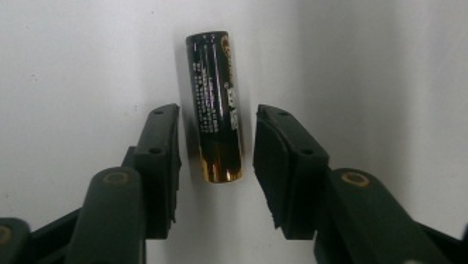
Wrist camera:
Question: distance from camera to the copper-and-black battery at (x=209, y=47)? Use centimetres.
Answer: around 9.5 centimetres

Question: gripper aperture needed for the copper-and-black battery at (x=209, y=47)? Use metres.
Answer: around 0.013 metres

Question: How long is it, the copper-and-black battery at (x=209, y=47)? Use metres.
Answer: around 0.048 metres

